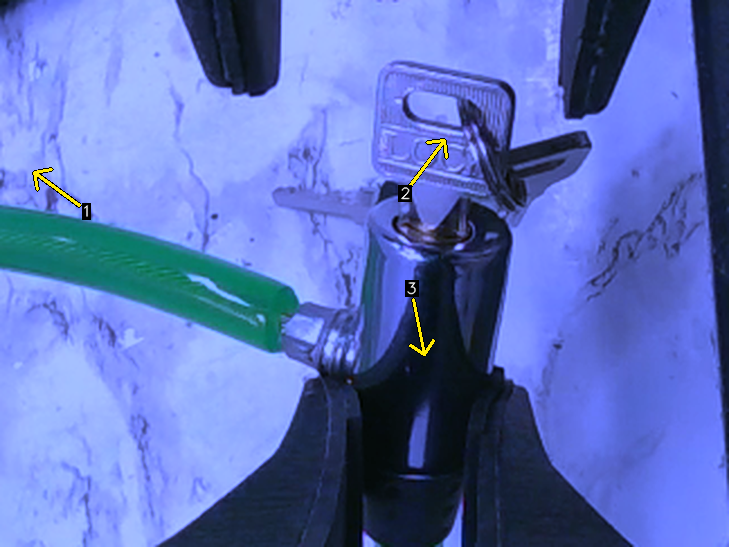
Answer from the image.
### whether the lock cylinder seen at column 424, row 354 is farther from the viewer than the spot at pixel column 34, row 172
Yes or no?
No.

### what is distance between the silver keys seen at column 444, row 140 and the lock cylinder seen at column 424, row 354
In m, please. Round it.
0.03 meters.

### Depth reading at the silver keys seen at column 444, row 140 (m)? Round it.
0.12 meters.

